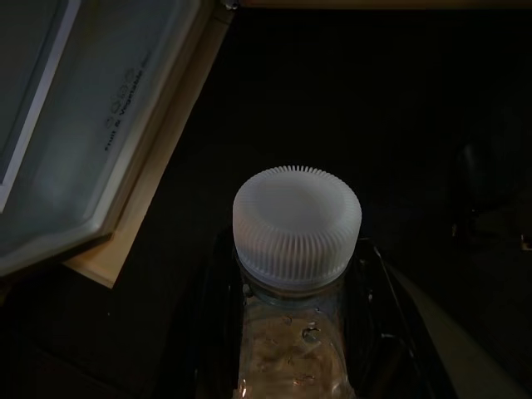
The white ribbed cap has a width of 0.027m.
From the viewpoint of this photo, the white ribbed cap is 0.070m away.
